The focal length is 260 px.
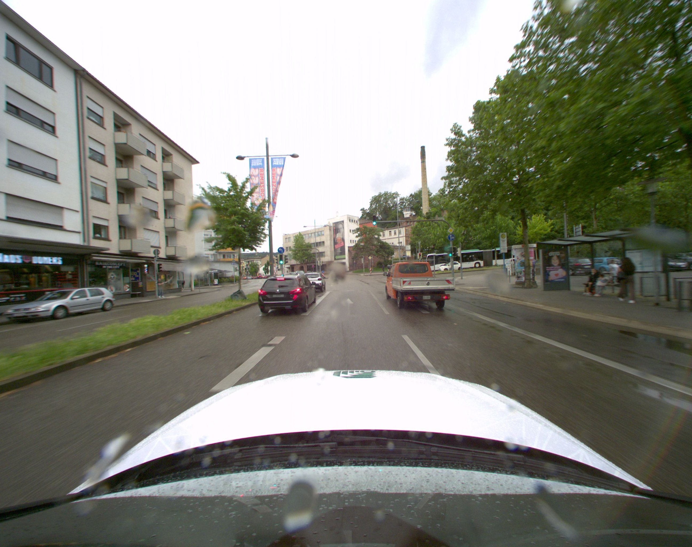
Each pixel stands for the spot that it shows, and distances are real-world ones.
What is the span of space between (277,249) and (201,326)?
1502 cm

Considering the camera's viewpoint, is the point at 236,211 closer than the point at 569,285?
Yes

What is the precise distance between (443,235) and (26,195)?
38.7 metres

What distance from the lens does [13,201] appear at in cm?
1412

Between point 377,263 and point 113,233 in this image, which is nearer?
point 113,233

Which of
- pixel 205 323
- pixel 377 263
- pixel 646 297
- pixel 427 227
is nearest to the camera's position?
pixel 205 323

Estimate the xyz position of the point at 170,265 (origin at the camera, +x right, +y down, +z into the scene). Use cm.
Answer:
(-1823, -68, 2617)

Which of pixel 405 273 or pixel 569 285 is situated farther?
pixel 569 285

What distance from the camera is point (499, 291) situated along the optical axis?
45.8ft

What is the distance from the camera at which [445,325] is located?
723 cm

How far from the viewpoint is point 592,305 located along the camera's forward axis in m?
9.07

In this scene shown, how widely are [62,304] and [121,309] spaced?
10.9 feet

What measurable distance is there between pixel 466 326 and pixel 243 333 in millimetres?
6026

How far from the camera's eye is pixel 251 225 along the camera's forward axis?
45.2 ft

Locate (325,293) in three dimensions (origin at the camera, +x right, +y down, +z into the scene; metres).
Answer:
(-1.72, 1.45, 17.64)

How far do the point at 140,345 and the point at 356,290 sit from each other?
48.1 ft

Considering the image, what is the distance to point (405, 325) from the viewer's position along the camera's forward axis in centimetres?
732

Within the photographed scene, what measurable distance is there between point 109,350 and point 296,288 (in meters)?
5.08

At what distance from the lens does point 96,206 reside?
1910cm

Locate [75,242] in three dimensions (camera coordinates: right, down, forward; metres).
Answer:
(-18.48, -1.95, 17.35)

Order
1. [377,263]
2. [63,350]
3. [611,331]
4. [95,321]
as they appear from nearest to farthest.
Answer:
1. [63,350]
2. [611,331]
3. [95,321]
4. [377,263]

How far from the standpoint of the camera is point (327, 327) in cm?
734

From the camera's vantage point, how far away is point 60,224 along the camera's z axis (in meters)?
16.6
